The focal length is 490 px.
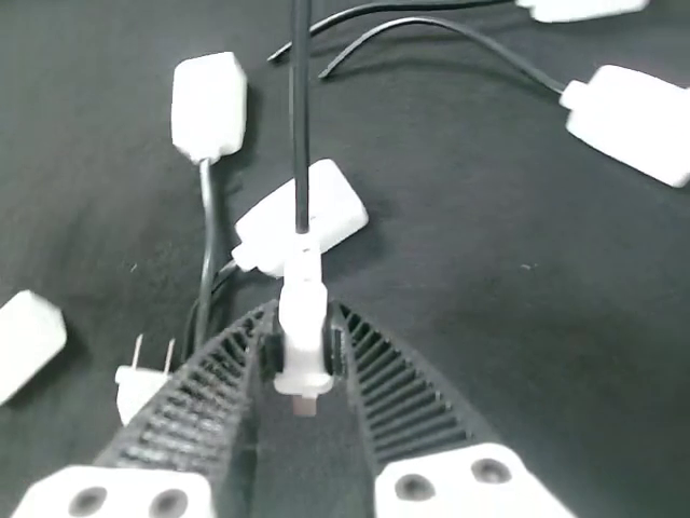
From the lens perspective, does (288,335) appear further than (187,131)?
No

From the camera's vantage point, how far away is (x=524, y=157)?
205 millimetres

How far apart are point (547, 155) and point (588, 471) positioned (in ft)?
0.390

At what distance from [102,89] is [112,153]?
0.048 m

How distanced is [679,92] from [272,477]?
20.6 cm

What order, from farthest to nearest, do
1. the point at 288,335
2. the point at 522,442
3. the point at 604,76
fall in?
1. the point at 604,76
2. the point at 522,442
3. the point at 288,335

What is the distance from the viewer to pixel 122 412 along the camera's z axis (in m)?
0.194

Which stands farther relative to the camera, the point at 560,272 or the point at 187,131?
the point at 187,131

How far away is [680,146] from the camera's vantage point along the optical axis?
0.557 ft

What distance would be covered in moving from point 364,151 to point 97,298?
0.468 feet

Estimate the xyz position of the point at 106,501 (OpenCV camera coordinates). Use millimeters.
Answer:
(-33, 36, 70)

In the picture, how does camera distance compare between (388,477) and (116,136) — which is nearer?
(388,477)

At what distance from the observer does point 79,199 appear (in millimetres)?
257

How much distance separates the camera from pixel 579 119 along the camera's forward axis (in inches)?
7.74

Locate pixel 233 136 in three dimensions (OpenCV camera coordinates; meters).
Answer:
(-0.050, -0.055, 0.233)

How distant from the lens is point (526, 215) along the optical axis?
19.6 cm

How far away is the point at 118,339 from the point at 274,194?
9.7 centimetres

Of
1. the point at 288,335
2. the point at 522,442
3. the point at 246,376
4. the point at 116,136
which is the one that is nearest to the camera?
the point at 246,376

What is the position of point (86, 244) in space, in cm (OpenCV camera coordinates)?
(-12.6, -0.4, 24.5)

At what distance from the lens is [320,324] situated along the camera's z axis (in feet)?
0.397

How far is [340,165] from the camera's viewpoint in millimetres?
225

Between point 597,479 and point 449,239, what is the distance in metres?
0.097

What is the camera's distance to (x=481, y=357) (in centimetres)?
18.1
